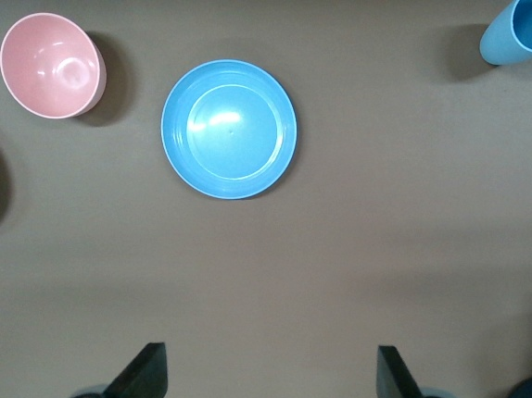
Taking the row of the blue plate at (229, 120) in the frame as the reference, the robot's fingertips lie below it.
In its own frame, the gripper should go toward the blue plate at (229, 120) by 9.0 centimeters left and 17.0 centimeters up.
